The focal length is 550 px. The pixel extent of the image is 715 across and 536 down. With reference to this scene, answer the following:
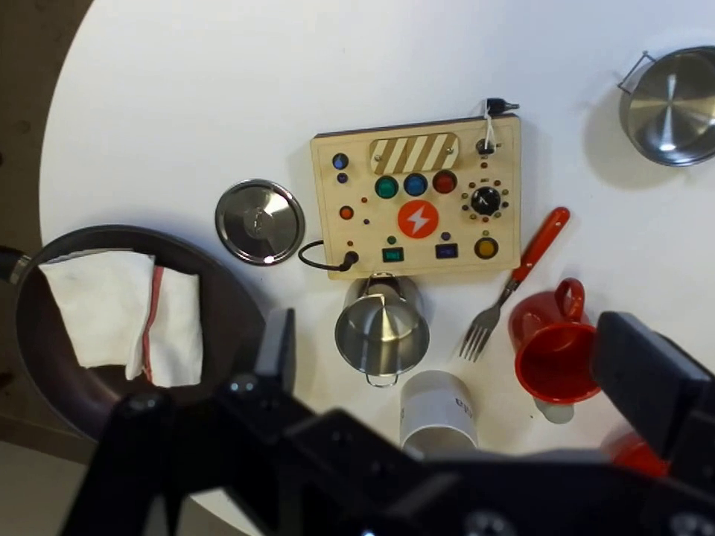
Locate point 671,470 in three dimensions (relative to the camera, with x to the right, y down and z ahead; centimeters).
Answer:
(5.0, 3.2, 8.9)

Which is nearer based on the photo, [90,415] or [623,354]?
[623,354]

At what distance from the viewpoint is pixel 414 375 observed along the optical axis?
2.080 feet

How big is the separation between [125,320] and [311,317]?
0.756ft

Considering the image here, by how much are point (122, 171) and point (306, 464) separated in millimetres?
578

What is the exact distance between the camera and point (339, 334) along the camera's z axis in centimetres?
55.8

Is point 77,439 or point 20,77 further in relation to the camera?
point 77,439

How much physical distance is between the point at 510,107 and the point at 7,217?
1.463 m

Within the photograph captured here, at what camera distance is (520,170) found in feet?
1.758

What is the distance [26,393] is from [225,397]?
6.437 feet

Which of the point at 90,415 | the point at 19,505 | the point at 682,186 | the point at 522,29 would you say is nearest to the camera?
the point at 522,29

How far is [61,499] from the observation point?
5.396 ft

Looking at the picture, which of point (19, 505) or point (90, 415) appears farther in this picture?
point (19, 505)

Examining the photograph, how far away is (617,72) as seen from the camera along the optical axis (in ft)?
1.625

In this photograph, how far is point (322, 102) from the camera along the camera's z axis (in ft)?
1.761

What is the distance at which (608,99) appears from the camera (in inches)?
19.83

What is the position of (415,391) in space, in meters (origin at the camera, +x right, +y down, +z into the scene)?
(0.063, 0.135, 0.598)

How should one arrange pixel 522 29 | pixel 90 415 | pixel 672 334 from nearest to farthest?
pixel 522 29 → pixel 672 334 → pixel 90 415

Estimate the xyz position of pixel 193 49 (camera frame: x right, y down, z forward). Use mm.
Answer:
(-162, -215, 533)

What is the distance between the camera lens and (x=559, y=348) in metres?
0.565

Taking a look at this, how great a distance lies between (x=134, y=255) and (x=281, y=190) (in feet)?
0.598

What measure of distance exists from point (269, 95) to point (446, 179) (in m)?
0.194

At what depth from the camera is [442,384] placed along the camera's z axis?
1.971ft
